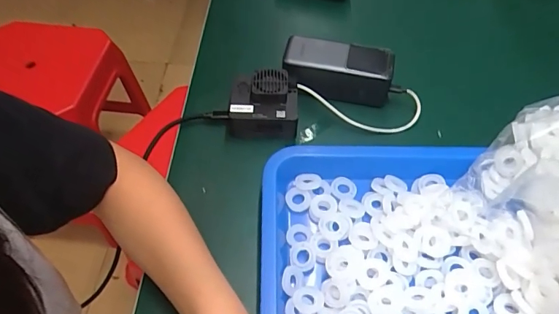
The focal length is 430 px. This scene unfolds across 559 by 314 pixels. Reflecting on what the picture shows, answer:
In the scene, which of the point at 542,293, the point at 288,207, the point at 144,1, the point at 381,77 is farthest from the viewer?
the point at 144,1

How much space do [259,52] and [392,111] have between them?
17.9 centimetres

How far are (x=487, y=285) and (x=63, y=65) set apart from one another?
41.78 inches

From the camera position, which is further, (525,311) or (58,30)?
(58,30)

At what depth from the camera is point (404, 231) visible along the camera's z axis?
1.308 feet

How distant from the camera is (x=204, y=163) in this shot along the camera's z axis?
0.47 meters

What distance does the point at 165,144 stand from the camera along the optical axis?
481mm

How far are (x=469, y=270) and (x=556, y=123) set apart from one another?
15.8cm

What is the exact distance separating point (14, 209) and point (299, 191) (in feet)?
0.81

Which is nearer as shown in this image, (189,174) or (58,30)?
(189,174)

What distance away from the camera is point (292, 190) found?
1.446 ft

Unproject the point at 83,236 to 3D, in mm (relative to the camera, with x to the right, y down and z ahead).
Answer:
(-503, 205, 1105)

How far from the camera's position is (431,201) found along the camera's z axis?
40.7 cm

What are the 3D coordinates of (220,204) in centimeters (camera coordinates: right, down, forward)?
(-6.1, 4.8, 44.3)

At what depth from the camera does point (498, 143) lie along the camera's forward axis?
43.8 centimetres

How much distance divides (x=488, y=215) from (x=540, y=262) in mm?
58

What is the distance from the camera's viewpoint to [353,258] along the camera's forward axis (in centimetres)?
38.8

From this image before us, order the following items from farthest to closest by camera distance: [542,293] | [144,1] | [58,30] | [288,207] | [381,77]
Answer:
[144,1] → [58,30] → [381,77] → [288,207] → [542,293]

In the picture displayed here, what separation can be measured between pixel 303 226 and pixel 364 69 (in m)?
0.20

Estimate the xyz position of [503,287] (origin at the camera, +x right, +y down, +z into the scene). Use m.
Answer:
(0.198, 0.115, 0.380)

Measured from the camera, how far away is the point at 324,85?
0.51 meters

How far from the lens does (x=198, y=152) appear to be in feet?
1.57

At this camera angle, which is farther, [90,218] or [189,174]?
[90,218]
